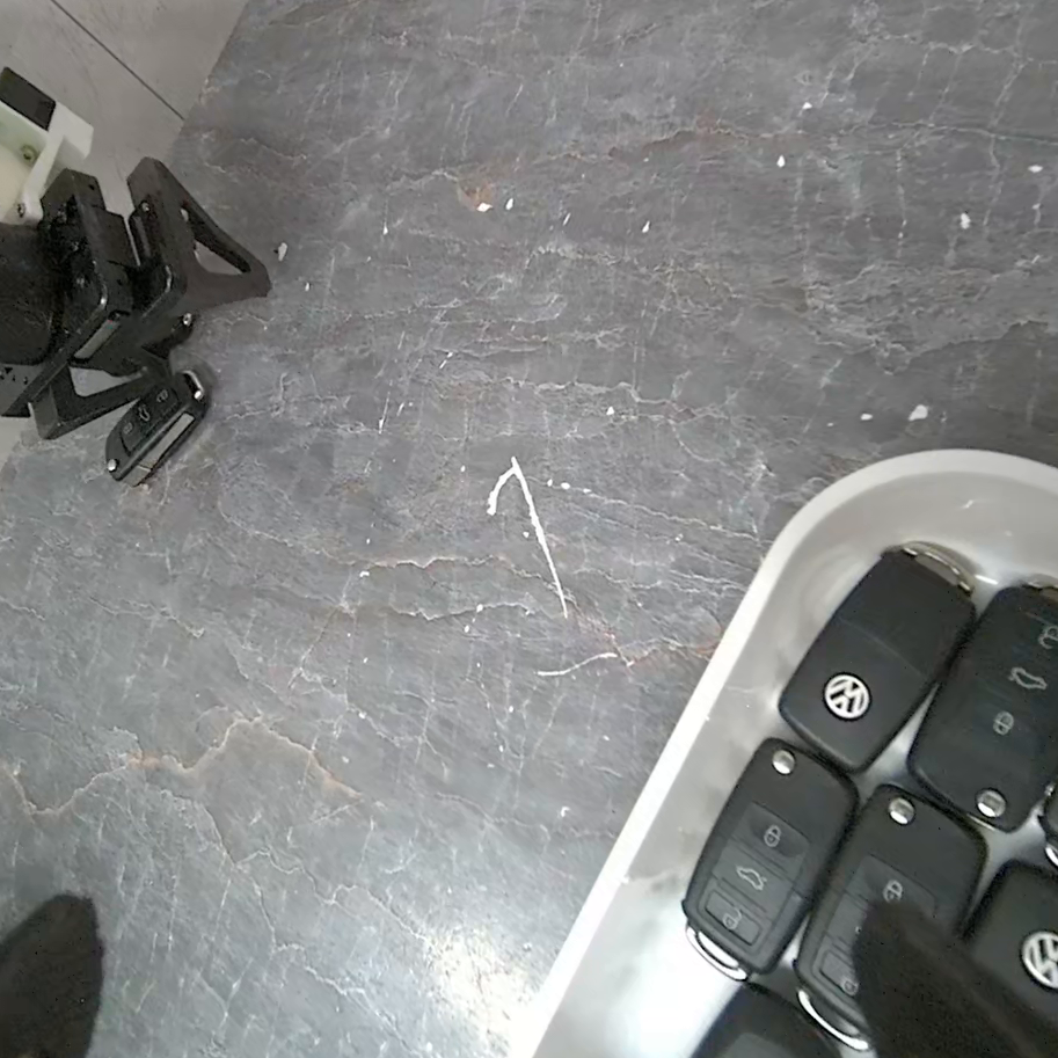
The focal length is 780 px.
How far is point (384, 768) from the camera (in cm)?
33.1
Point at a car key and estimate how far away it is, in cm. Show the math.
Position in the image: (873, 663)
Opposite edges: (812, 746), (949, 559)
Apparent size = √((949 - 812)² + (746 - 559)²) = 232 px
True size ≈ 7.0 cm
Distance = focal length × true size / apparent size = 780 × 7.0 / 232 = 23.5 cm
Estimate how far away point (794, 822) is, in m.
0.240
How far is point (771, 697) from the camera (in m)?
0.256
